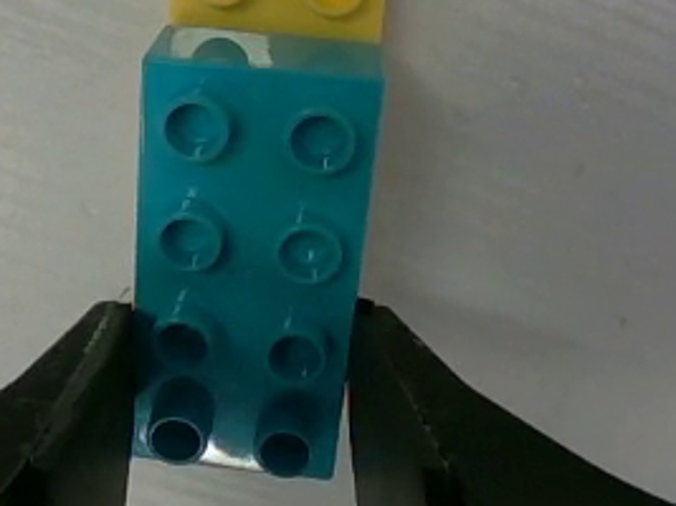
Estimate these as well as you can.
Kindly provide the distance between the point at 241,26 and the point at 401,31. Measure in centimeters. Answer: 2.7
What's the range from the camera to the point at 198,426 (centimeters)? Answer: 14.3
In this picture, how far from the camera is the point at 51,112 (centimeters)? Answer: 15.9
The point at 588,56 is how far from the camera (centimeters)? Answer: 15.8
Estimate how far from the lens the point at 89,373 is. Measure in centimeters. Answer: 11.1
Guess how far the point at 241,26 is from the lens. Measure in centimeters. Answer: 14.2
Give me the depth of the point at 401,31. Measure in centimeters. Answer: 15.5
